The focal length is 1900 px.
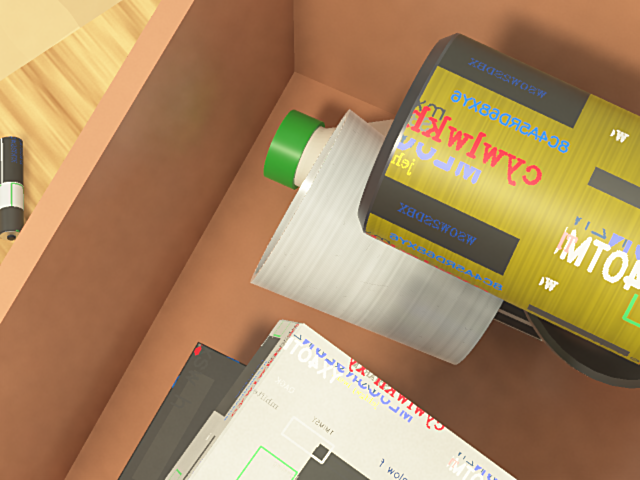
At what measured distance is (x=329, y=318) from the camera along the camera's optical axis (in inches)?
30.44

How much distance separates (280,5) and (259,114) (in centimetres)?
5.9

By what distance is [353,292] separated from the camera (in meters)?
0.677

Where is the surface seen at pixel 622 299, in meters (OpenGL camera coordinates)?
(0.095, -0.019, -0.599)

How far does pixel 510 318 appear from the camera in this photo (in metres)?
0.739

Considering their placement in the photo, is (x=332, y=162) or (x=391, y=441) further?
(x=332, y=162)

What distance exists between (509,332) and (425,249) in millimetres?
161

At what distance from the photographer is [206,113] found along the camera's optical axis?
71.5cm

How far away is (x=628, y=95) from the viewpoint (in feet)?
2.333

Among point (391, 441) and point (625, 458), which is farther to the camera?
point (625, 458)

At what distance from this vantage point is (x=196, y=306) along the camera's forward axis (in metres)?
0.775

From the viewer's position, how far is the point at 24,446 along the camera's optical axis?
67.4 centimetres

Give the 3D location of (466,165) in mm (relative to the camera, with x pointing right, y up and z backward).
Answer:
(46, 23, -599)

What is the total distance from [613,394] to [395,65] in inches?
6.27

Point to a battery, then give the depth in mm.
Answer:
[11, 188], 788 mm

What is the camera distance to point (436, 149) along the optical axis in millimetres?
600

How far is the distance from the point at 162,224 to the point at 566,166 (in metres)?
0.187
